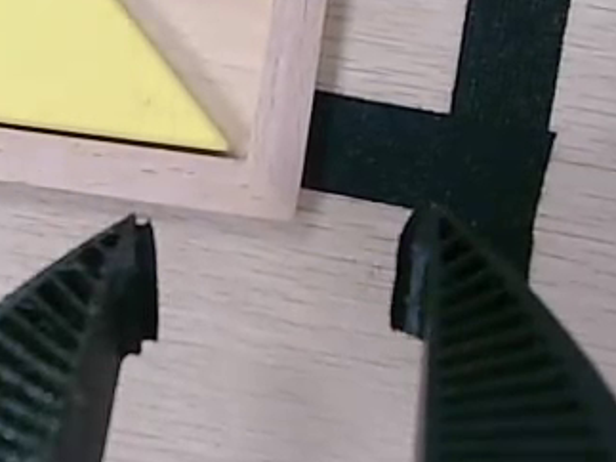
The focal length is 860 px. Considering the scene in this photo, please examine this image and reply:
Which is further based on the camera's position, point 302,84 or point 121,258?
point 302,84

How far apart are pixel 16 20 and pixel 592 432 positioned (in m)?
0.115

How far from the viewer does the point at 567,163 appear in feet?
0.553

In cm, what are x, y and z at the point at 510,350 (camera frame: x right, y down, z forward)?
(2.3, 1.3, 10.5)

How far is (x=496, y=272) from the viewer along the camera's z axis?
118mm

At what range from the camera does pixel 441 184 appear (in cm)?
16.8

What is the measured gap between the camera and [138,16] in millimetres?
160

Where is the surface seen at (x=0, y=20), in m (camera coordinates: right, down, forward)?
(-0.056, -0.038, 0.150)

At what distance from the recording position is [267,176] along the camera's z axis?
0.159 metres

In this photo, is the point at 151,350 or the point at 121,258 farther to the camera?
the point at 151,350

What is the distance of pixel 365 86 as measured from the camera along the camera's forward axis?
0.165 m

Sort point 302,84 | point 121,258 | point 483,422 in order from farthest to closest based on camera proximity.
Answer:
point 302,84 → point 121,258 → point 483,422

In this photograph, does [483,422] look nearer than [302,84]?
Yes

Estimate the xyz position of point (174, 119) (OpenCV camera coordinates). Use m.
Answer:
(-0.024, -0.020, 0.154)

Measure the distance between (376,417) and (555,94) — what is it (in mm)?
69

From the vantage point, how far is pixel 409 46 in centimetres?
16.5

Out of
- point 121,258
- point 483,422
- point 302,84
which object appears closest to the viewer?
point 483,422

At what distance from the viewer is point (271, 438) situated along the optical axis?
172mm

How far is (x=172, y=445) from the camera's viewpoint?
17.1 centimetres

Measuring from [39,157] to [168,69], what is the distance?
29 mm

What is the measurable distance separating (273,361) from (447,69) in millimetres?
65

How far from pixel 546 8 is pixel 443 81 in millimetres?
23
